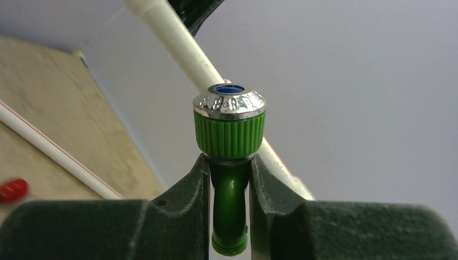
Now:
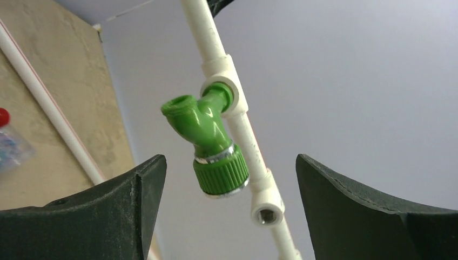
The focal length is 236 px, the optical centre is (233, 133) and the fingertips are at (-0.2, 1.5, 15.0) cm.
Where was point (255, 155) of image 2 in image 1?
[280, 171]
